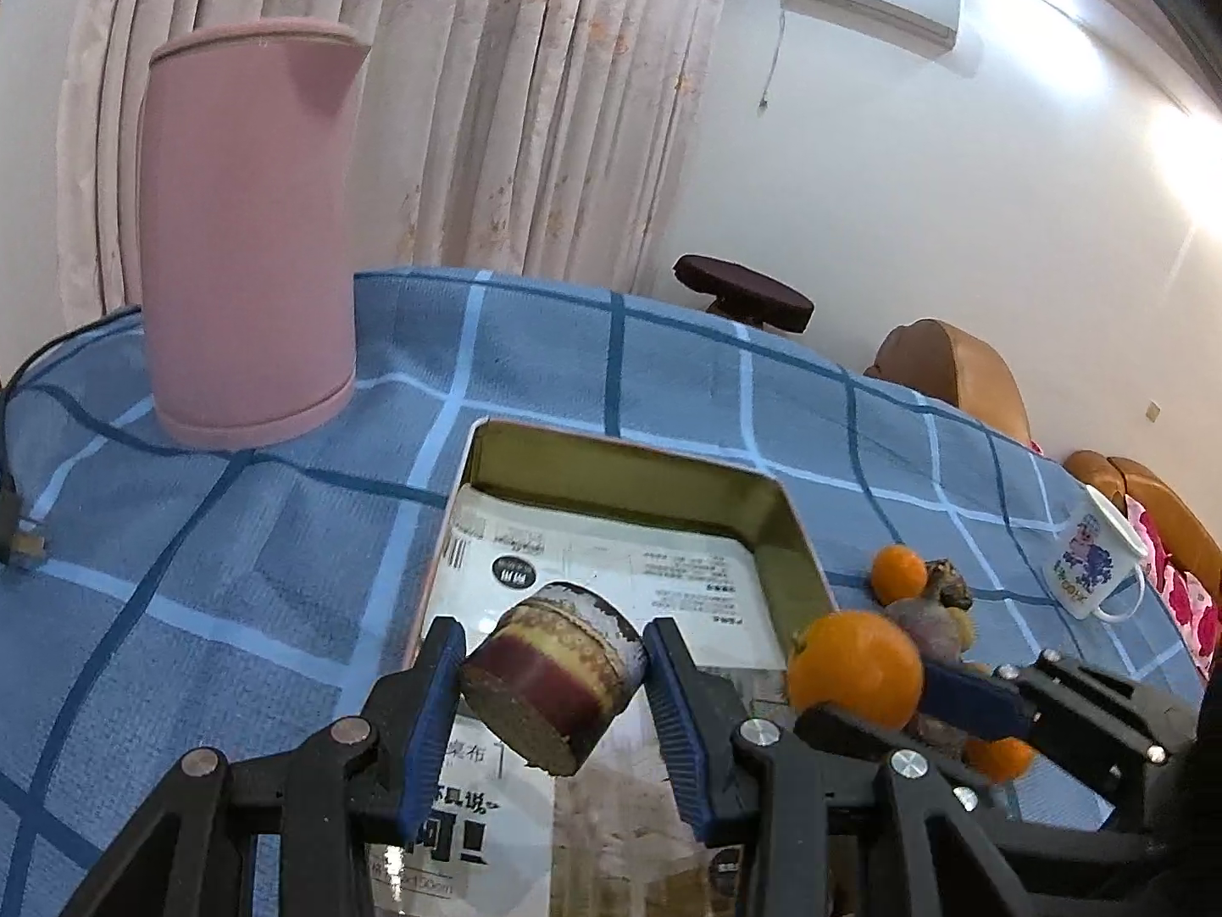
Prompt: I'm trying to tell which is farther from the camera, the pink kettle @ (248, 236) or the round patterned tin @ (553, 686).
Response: Of the pink kettle @ (248, 236) and the round patterned tin @ (553, 686), the camera is farther from the pink kettle.

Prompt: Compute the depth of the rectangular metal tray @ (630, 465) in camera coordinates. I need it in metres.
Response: Relative to the camera, the rectangular metal tray @ (630, 465) sits at a depth of 0.243m.

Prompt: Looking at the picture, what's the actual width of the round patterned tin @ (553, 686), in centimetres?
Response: For the round patterned tin @ (553, 686), the width is 3.1cm.

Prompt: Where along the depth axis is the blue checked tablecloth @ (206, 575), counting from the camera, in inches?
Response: Relative to the camera, the blue checked tablecloth @ (206, 575) sits at a depth of 7.1in.

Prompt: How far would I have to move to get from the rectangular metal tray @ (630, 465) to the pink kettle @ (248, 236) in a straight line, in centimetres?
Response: The pink kettle @ (248, 236) lies at a distance from the rectangular metal tray @ (630, 465) of about 21.5cm.

